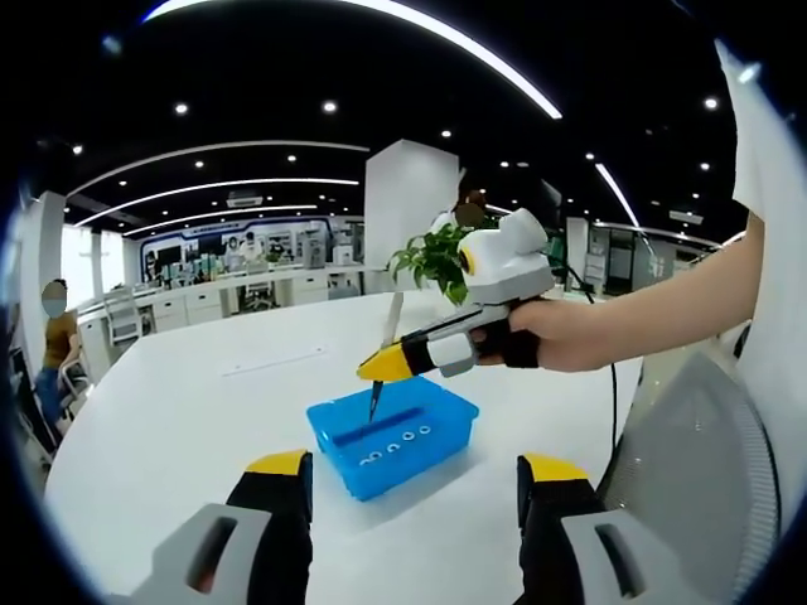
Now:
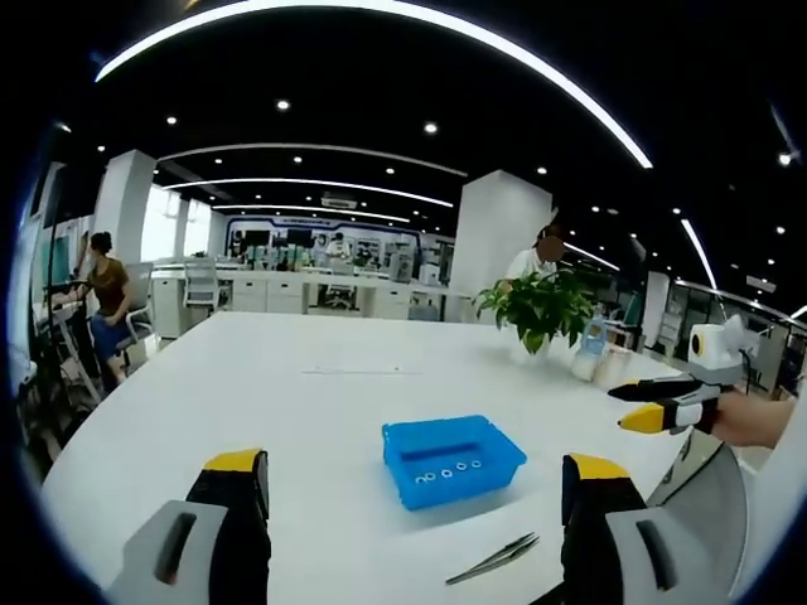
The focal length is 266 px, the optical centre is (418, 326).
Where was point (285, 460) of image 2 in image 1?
[218, 476]
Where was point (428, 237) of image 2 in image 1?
[337, 220]
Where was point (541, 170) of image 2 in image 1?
[445, 134]
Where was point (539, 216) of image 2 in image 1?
[446, 179]
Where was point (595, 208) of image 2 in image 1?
[504, 164]
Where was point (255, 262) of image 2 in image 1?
[171, 282]
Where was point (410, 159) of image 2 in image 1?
[310, 142]
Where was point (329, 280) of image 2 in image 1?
[245, 281]
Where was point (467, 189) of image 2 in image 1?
[370, 164]
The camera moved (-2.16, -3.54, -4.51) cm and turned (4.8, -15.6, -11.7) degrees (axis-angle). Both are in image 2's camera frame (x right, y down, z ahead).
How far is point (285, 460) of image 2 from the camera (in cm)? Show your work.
Same point in image 1: (218, 476)
Lens distortion: too large to triangulate
Depth ≈ 29.7 cm
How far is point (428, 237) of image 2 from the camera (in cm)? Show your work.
Same point in image 1: (337, 220)
Lens distortion: too large to triangulate
Depth ≈ 537.1 cm
